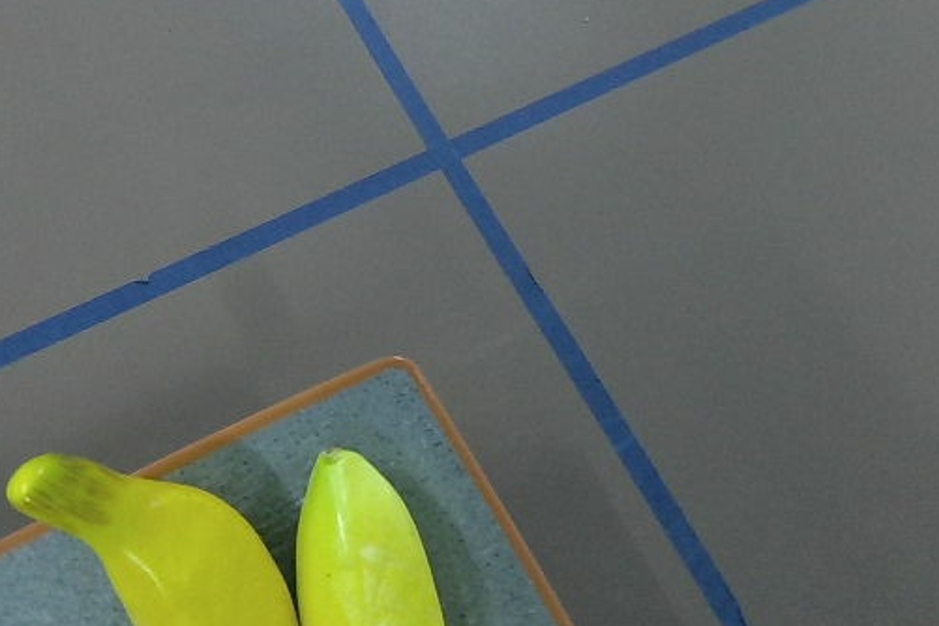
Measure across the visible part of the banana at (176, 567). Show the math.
Real size ≈ 3.7 cm
Edges: (126, 607), (243, 517)
Size in the image = √((243 − 126)² + (607 − 517)²) = 148 px
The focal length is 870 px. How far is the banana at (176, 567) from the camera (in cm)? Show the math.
Depth = focal length × real size ÷ size in the image = 870 × 3.7 ÷ 148 = 21.8 cm
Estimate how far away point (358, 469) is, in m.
0.245
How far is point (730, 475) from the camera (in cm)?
33.6
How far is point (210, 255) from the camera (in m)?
0.346
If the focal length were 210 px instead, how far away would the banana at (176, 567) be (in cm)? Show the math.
Depth = focal length × real size ÷ size in the image = 210 × 3.7 ÷ 148 = 5.2 cm
